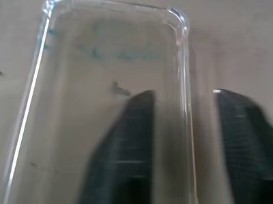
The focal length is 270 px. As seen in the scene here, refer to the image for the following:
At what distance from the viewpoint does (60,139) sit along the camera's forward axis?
0.10 metres

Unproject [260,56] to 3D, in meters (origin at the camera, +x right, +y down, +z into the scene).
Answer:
(0.059, -0.022, 0.122)

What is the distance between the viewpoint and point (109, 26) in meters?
0.12

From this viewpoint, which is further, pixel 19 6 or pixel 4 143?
pixel 19 6

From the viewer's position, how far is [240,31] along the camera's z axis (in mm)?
127

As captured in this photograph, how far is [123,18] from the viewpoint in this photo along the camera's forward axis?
12.2 centimetres

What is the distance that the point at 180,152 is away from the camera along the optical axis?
0.10 meters

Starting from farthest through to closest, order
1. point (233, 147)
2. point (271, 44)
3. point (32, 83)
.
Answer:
point (271, 44) > point (32, 83) > point (233, 147)

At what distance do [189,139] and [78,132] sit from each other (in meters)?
0.04

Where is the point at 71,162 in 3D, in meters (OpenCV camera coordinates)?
(-0.022, 0.020, 0.094)

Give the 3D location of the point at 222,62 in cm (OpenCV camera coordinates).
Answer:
(3.9, -1.8, 11.8)

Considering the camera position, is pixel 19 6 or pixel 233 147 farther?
pixel 19 6

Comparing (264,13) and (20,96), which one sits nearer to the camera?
(20,96)

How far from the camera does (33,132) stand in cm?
9.8

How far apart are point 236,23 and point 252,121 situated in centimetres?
6.6

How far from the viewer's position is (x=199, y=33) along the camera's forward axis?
0.403ft

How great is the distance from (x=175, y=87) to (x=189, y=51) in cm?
2.0

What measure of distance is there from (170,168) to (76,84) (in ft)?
0.16

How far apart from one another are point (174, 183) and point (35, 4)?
95 millimetres

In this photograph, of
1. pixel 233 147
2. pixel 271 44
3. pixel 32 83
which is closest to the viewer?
pixel 233 147

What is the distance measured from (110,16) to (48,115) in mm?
52

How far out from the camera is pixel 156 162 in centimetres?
9.6

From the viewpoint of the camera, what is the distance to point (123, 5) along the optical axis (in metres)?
0.12
